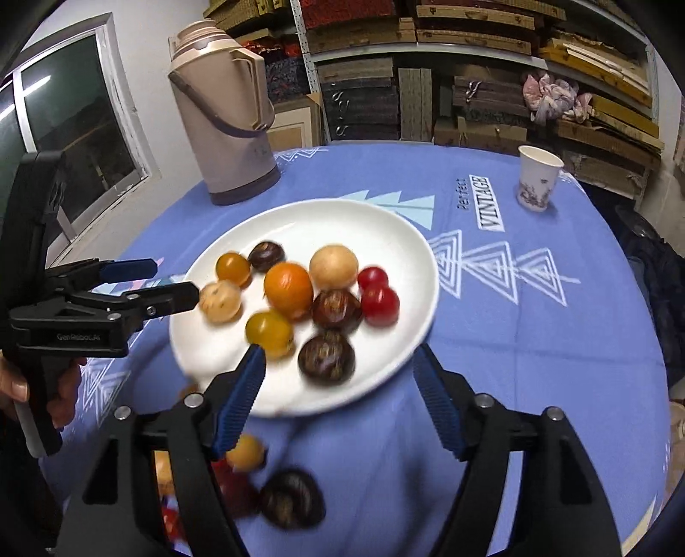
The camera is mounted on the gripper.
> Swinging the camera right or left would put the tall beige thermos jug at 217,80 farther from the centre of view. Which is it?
Right
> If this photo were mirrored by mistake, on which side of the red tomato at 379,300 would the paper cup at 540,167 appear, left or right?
Left
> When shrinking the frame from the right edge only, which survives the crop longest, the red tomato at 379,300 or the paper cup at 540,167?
The red tomato
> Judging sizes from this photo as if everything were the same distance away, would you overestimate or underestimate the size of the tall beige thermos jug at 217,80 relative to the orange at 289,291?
Underestimate
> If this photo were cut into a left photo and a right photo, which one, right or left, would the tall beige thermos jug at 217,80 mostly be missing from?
Right
